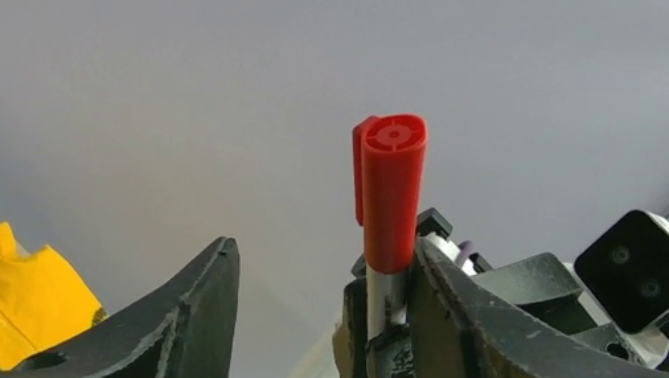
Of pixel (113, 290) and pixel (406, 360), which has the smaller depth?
pixel (406, 360)
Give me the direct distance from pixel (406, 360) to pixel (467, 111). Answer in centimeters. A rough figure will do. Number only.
64
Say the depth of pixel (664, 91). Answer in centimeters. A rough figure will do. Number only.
75
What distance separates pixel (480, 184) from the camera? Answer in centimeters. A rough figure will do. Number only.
77
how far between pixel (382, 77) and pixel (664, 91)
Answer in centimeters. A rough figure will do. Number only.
37
